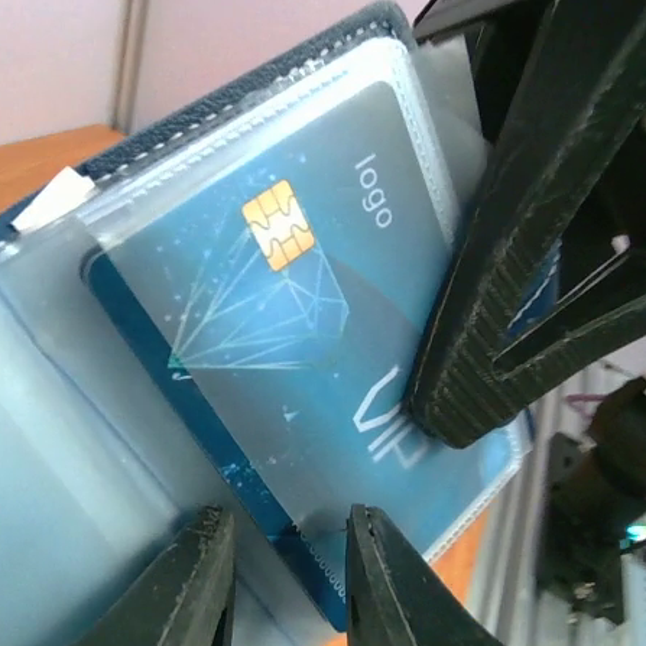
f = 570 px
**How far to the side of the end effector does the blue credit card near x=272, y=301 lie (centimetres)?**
0.3 cm left

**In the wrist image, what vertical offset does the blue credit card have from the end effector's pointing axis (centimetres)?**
4.0 cm up

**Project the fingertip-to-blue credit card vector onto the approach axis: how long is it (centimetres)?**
0.6 cm

